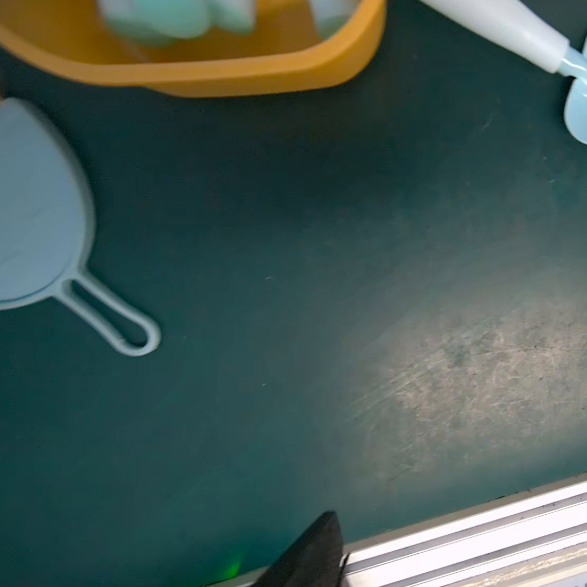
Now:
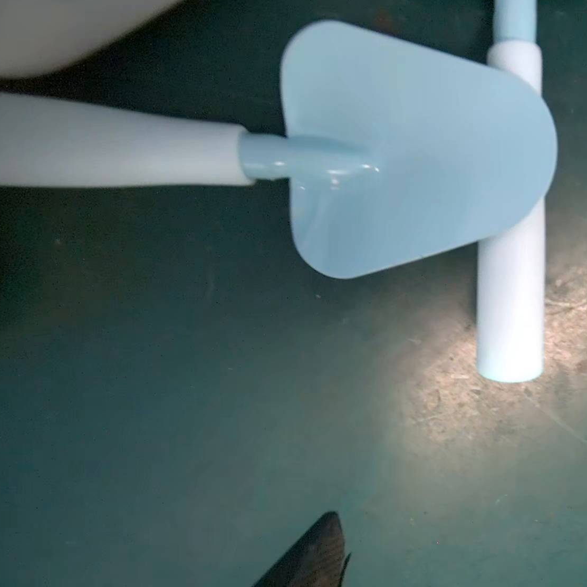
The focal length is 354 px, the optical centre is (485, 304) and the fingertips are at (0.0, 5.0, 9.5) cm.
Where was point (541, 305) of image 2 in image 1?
out of view
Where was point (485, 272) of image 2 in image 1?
out of view
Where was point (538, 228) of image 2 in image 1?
out of view
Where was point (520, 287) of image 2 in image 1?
out of view
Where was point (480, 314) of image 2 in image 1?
out of view
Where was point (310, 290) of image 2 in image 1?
[541, 153]
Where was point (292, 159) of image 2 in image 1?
[584, 68]
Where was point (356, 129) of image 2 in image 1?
out of view
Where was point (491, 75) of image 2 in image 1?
out of view
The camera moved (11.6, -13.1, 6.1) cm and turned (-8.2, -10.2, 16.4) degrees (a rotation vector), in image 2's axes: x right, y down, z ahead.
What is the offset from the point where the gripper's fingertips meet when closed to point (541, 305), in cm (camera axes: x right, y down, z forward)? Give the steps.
In image 1: out of view, so can't triangulate
Depth ≈ 13.2 cm
Right of the camera = (x − centre x) × depth ÷ focal length = (541 − 485) × 13.2 ÷ 354 = 2.1 cm
Down from the camera = (y − centre y) × depth ÷ focal length = (305 − 304) × 13.2 ÷ 354 = 0.0 cm
Offset = (right, down, depth) − fingertips = (2.1, 0.0, 13.2) − (0.0, 5.0, 9.5) = (2.1, -5.0, 3.7) cm
Between the fingers? no
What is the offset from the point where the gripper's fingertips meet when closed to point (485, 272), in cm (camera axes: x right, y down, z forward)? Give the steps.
In image 1: out of view, so can't triangulate
Depth ≈ 12.8 cm
Right of the camera = (x − centre x) × depth ÷ focal length = (485 − 485) × 12.8 ÷ 354 = 0.0 cm
Down from the camera = (y − centre y) × depth ÷ focal length = (272 − 304) × 12.8 ÷ 354 = -1.2 cm
Offset = (right, down, depth) − fingertips = (0.0, -1.2, 12.8) − (0.0, 5.0, 9.5) = (0.0, -6.2, 3.3) cm
Between the fingers? no
